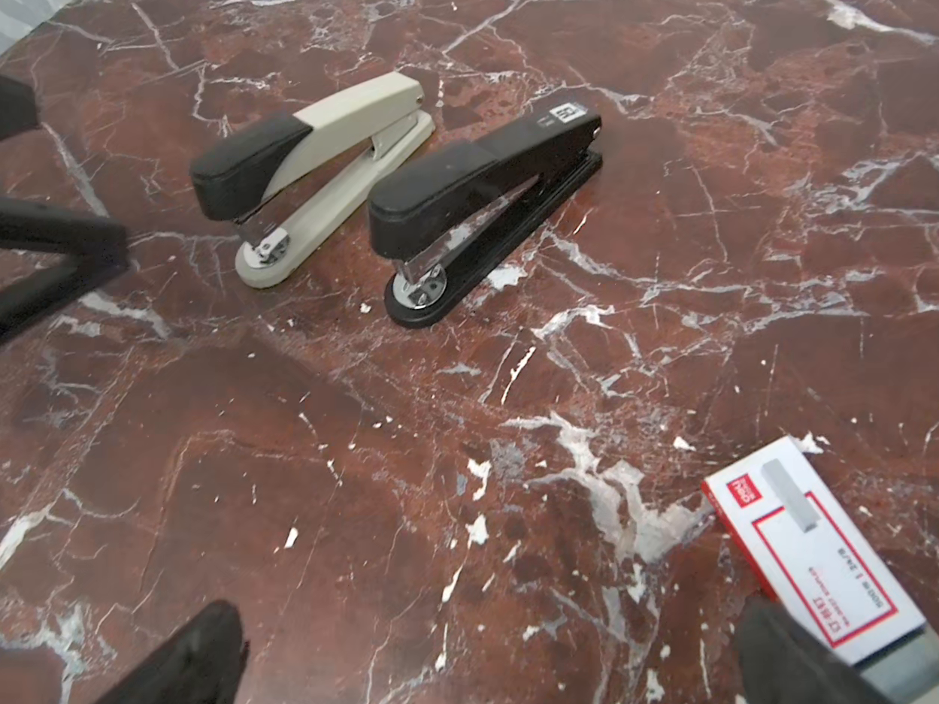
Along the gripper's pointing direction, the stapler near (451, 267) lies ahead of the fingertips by 200 mm.
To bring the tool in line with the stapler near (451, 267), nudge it left.
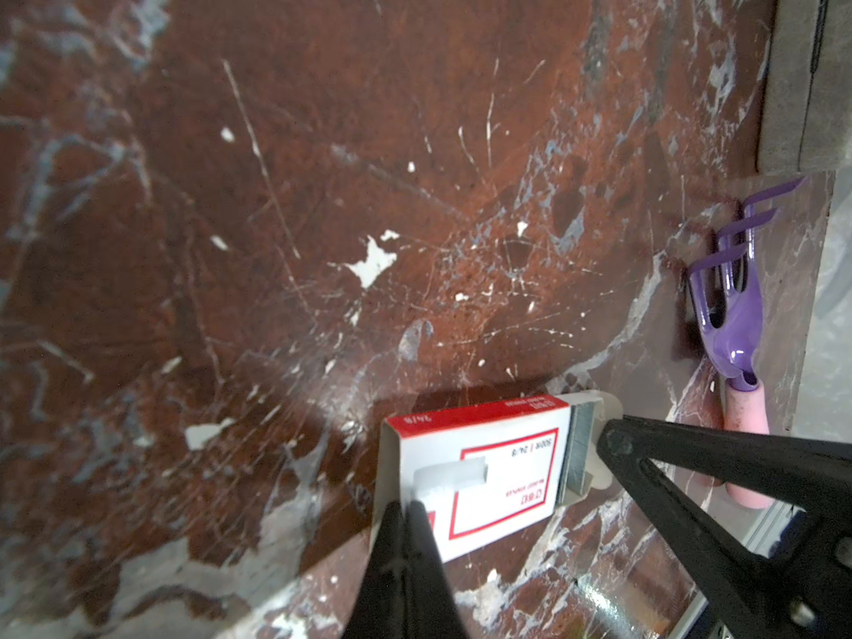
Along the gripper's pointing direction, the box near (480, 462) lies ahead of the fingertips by 13 mm.
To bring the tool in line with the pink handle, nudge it right.
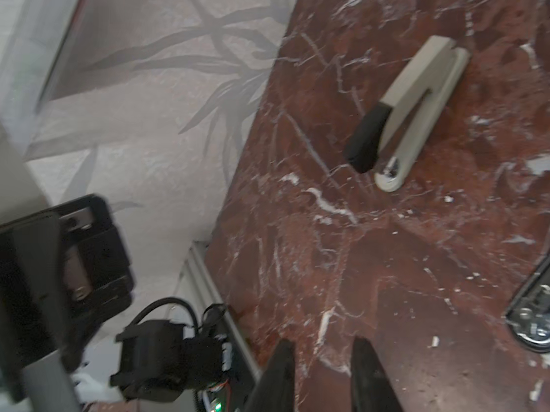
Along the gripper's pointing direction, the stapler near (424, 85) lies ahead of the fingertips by 255 mm.
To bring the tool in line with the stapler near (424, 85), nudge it right.
